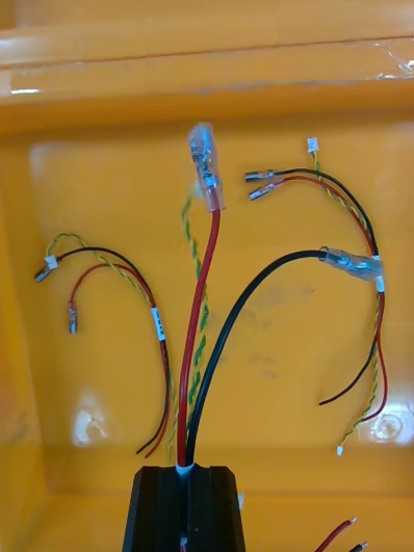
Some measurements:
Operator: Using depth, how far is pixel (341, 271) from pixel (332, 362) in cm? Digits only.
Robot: 6
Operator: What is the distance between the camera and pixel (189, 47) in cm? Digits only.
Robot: 18
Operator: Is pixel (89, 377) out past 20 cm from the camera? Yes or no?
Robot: yes
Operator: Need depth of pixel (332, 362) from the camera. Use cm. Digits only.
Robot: 28
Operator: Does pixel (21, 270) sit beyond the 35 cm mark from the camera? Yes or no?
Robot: no
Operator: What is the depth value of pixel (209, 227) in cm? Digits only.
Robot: 26
